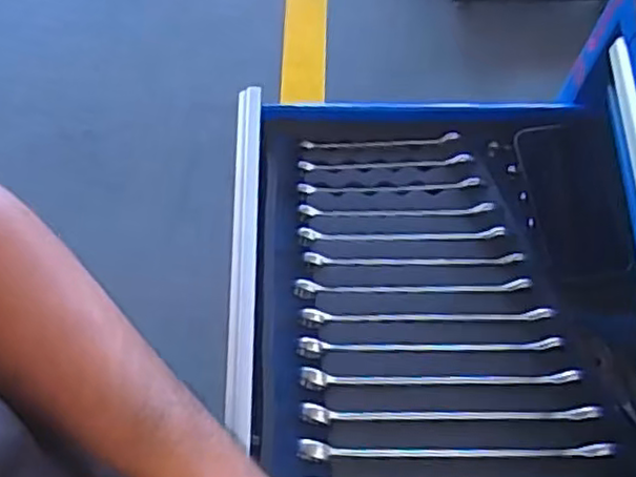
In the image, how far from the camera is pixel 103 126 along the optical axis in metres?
1.688

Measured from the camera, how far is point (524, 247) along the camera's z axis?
0.635 meters

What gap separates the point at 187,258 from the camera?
1677 millimetres

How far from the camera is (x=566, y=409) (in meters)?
0.570

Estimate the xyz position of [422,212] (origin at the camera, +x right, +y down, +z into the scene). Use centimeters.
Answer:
(9.5, -2.4, 64.7)

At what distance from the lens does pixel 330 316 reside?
60.3 cm

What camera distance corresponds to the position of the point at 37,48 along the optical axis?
5.808ft

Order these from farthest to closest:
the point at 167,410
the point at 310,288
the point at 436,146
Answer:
1. the point at 436,146
2. the point at 310,288
3. the point at 167,410

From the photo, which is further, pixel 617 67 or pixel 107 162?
pixel 107 162

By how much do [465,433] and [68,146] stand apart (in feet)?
4.549

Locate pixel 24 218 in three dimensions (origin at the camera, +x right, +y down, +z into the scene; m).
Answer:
(-0.163, -0.011, 0.392)

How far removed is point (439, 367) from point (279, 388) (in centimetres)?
13.5

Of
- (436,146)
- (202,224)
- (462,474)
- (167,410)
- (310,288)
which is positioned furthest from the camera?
(202,224)

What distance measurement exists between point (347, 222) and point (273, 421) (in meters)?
0.190

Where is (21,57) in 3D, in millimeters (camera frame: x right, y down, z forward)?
(-740, -452, 1767)

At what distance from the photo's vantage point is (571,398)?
1.878ft

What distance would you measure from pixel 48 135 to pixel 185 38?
1.379 feet

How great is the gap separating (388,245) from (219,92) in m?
1.158

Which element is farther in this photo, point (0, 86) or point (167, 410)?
point (0, 86)

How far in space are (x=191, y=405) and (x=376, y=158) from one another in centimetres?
34.9

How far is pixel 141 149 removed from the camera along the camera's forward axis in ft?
5.521

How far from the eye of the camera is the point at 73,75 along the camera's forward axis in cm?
173.4

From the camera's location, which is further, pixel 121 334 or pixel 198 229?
pixel 198 229
